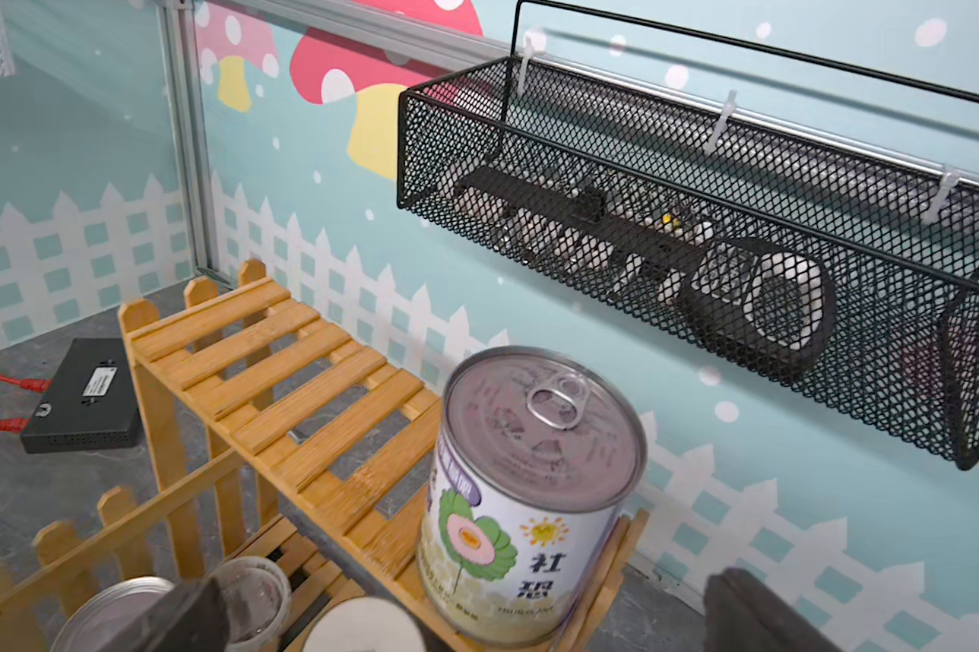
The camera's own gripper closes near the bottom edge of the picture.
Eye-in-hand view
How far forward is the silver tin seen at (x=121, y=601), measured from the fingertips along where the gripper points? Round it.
6 inches
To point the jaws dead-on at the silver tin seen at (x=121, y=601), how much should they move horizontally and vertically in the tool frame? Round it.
left: 9 inches, down: 8 inches
